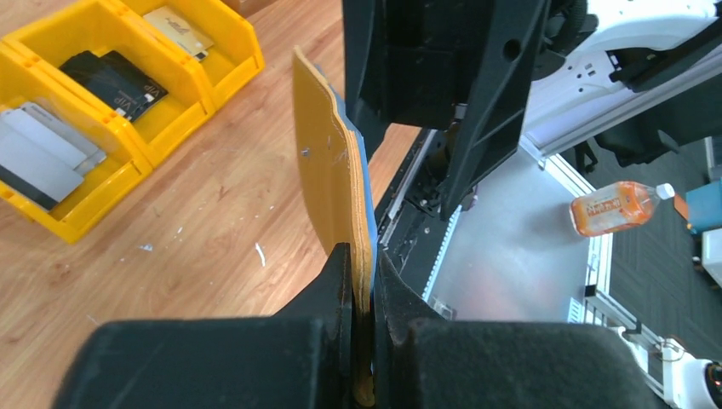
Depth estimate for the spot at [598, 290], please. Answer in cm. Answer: It's about 82.3 cm away.
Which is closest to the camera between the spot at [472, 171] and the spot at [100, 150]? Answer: Going with the spot at [472, 171].
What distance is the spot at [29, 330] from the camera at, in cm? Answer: Its depth is about 36.8 cm.
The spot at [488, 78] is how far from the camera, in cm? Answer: Roughly 16.4 cm from the viewpoint.
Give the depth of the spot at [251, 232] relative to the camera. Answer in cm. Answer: It's 51.1 cm away.
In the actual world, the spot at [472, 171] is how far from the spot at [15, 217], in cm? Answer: Around 48.0 cm, point to point.
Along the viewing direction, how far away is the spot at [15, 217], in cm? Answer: Estimated at 39.1 cm.
